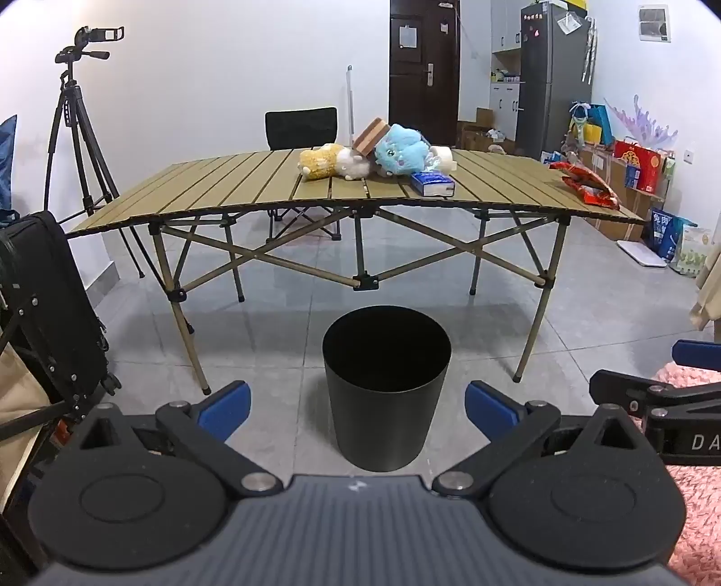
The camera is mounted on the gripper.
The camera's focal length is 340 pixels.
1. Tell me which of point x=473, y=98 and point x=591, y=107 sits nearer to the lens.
Point x=591, y=107
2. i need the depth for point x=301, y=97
About 1.83 meters
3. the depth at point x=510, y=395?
About 0.80 meters
